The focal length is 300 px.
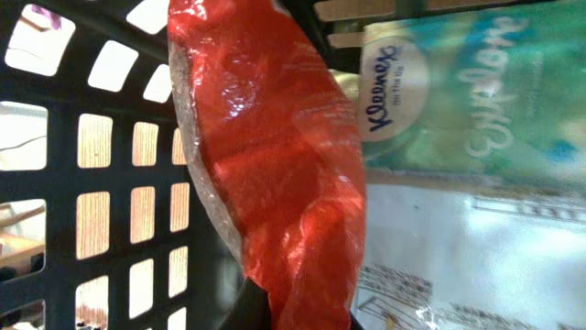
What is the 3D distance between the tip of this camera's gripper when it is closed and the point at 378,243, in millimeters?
42

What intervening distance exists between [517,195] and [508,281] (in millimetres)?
30

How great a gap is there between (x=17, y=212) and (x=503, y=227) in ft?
0.53

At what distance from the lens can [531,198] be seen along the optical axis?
3.93 inches

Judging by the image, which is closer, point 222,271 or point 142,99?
point 142,99

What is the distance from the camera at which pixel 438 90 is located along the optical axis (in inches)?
3.51

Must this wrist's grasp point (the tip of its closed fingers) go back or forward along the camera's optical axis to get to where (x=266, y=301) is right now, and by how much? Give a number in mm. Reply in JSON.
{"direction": "back", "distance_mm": 25}

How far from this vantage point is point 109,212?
121mm

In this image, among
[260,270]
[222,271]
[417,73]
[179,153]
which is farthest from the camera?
[222,271]

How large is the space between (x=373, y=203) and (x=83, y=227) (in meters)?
0.11

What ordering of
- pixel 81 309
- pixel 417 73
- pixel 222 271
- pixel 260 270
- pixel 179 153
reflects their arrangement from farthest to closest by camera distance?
pixel 222 271, pixel 179 153, pixel 81 309, pixel 417 73, pixel 260 270

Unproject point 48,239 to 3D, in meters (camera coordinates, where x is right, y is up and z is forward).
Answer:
(-0.085, -0.026, 0.102)

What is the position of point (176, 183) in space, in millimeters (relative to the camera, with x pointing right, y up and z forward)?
(-61, -9, 152)

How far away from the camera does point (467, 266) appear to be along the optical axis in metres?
0.11

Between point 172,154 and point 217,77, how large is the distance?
78mm

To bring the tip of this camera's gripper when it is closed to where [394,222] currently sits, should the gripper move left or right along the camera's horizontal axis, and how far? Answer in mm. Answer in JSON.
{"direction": "right", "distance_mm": 40}

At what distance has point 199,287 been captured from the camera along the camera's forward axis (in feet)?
0.56

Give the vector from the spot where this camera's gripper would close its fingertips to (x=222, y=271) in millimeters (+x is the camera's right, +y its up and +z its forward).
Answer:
(-43, -31, 86)

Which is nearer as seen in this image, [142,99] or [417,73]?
[417,73]

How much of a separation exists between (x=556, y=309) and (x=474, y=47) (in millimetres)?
89

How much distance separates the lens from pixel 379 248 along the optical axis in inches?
4.68

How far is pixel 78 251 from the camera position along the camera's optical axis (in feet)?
0.36

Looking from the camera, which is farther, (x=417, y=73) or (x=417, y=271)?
(x=417, y=271)

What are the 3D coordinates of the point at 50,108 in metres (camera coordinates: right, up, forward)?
(-0.081, 0.019, 0.098)

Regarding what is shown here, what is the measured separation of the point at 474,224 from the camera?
4.20 inches

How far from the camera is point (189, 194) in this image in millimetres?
161
